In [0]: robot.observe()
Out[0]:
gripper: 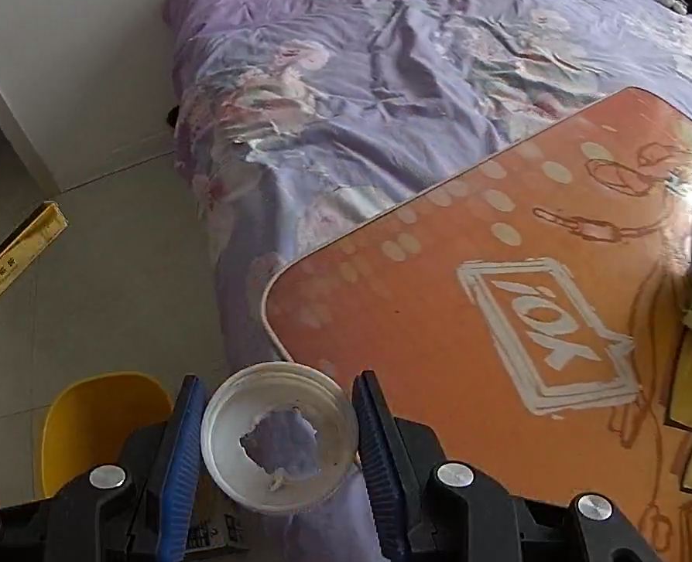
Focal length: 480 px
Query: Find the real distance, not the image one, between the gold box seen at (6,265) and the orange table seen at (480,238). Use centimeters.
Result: around 24.0 centimetres
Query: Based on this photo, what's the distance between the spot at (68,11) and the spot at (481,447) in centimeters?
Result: around 133.3 centimetres
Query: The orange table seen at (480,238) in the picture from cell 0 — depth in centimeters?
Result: around 23.2 centimetres
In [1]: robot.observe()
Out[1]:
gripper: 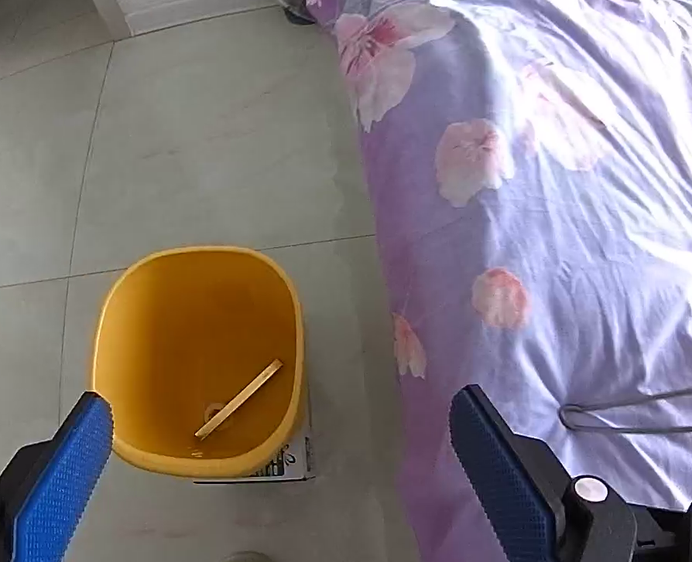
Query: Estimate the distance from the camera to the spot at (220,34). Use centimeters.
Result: around 114.4 centimetres
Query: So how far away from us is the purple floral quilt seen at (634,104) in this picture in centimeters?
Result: around 40.3 centimetres
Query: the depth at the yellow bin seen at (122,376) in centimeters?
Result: around 46.7 centimetres
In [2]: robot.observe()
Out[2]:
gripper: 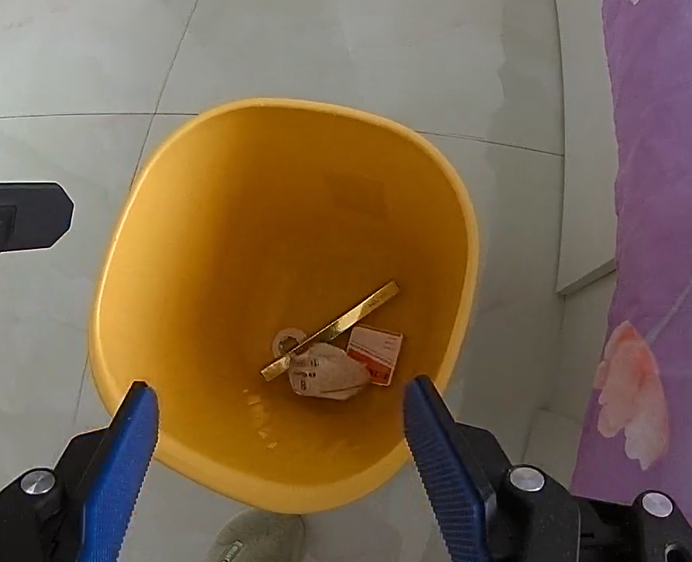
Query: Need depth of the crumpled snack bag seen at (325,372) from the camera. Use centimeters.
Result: around 42.6 centimetres
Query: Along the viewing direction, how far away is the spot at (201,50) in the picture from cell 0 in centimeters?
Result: around 79.0 centimetres
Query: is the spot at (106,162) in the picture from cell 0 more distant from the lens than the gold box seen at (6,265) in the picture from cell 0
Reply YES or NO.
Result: YES
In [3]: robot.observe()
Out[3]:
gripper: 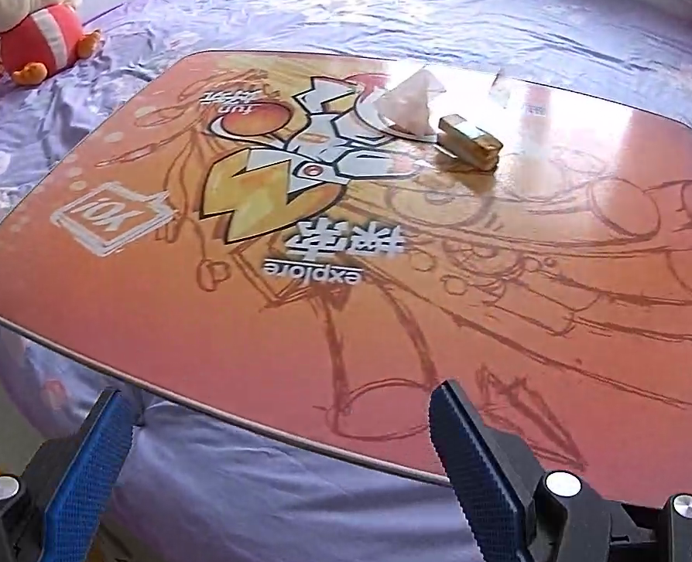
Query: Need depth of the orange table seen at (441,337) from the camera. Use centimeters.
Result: around 22.9 centimetres
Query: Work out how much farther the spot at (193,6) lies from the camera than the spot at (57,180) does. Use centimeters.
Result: around 92.8 centimetres
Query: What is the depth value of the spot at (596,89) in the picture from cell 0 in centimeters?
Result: around 74.6 centimetres
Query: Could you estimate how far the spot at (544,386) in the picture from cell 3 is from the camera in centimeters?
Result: around 20.9 centimetres
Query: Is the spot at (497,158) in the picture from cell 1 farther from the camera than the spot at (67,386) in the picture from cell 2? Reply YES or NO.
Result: NO
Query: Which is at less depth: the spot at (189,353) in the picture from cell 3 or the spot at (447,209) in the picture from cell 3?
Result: the spot at (189,353) in the picture from cell 3
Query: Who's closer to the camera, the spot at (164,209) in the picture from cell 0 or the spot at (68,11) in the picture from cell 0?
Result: the spot at (68,11) in the picture from cell 0
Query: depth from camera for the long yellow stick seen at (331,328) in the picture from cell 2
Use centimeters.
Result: around 44.4 centimetres
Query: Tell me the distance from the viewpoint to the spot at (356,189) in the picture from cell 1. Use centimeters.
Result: around 92.9 centimetres
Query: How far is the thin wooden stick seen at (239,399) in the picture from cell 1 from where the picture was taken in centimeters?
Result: around 60.0 centimetres
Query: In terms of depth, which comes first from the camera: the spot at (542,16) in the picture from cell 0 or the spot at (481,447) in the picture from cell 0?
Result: the spot at (481,447) in the picture from cell 0
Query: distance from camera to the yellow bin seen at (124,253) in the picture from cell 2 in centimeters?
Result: around 27.4 centimetres
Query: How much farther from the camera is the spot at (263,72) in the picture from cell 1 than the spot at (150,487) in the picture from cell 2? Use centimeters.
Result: 46.5 centimetres
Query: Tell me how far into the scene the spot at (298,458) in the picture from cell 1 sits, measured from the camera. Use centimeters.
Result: around 60.5 centimetres
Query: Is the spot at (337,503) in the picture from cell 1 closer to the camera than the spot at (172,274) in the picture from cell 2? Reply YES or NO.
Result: NO
